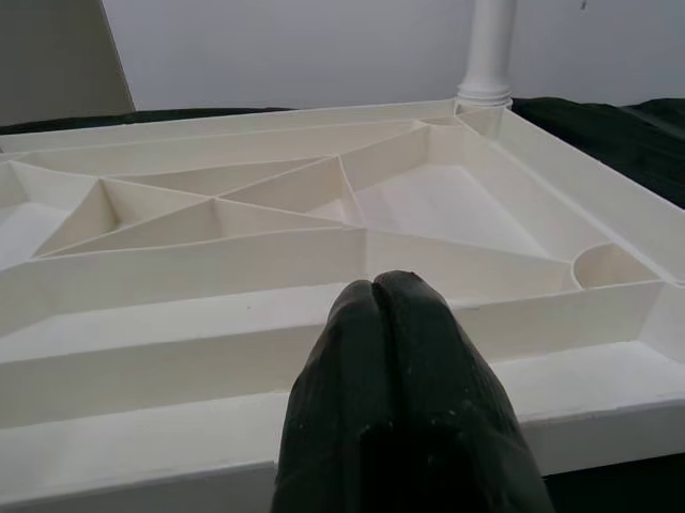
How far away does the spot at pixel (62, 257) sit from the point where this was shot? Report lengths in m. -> Looks like 0.174 m.
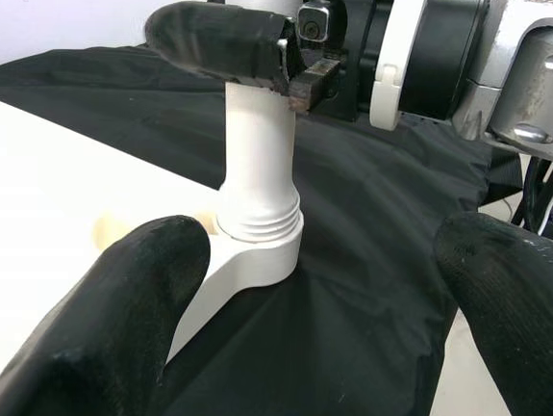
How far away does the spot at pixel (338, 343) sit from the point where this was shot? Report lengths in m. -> Looks like 0.224 m.
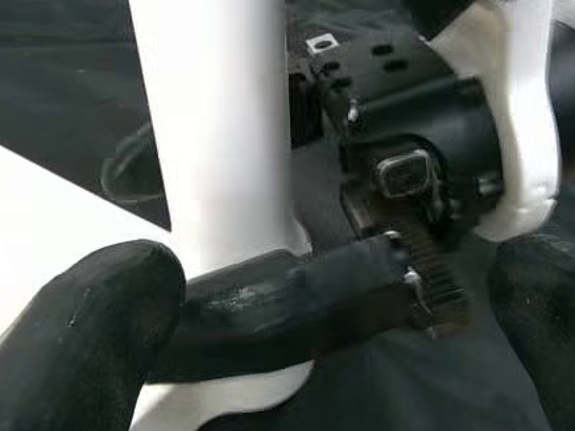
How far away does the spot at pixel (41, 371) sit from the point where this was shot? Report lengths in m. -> Looks like 0.060 m.
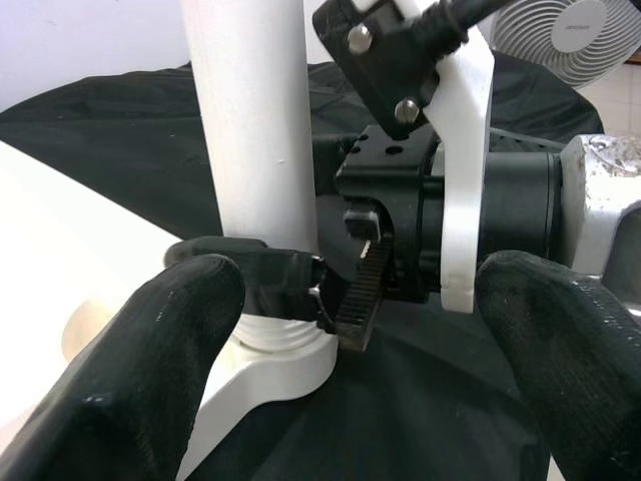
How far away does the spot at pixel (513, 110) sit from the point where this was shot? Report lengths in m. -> Looks like 0.416 m.
